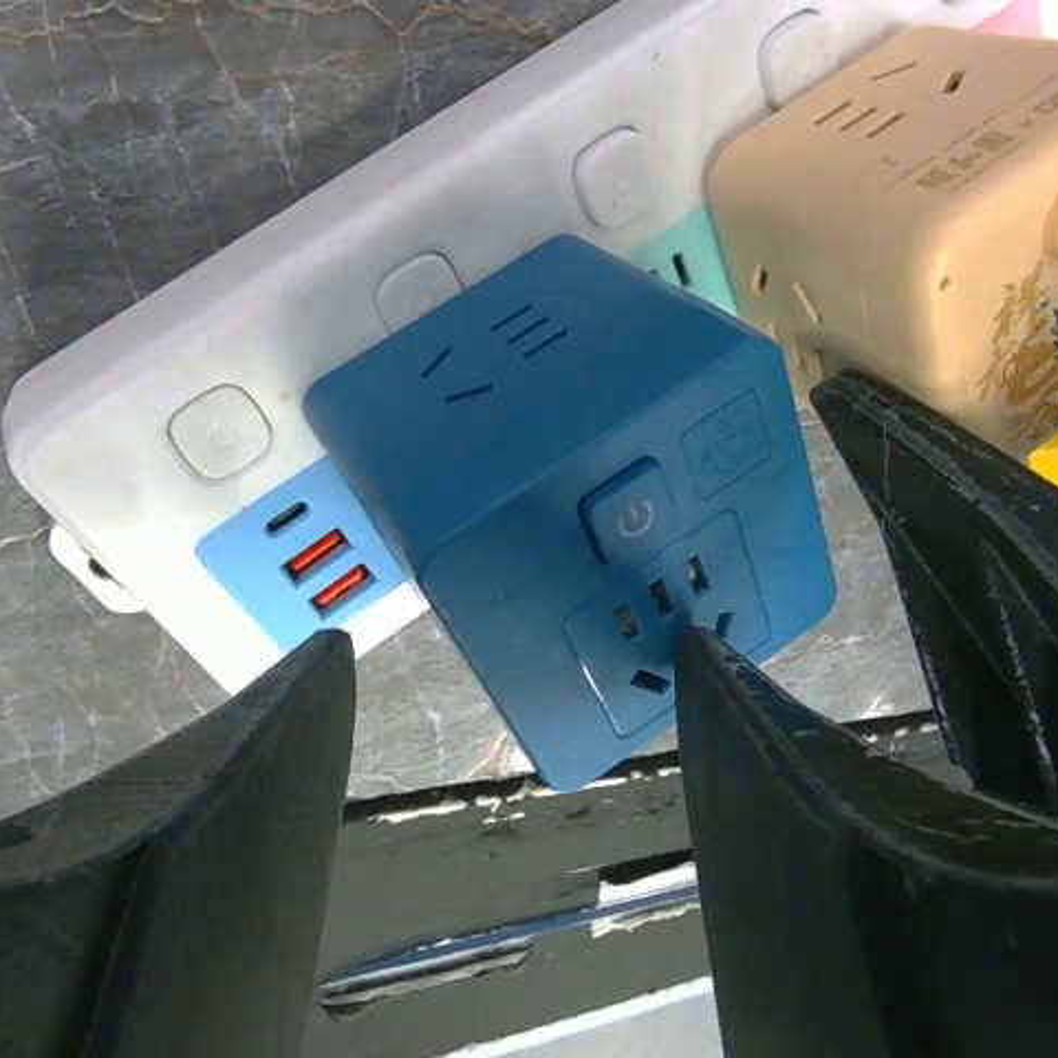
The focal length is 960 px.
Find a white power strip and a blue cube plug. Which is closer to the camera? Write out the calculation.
White power strip: pixel (159, 435), depth ≈ 15.8 cm
Blue cube plug: pixel (563, 428), depth ≈ 13.0 cm
Compare the depths: 13.0 < 15.8
Closer to the camera: blue cube plug
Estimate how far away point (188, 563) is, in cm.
17.0
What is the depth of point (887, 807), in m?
0.080
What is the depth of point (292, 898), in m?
0.107
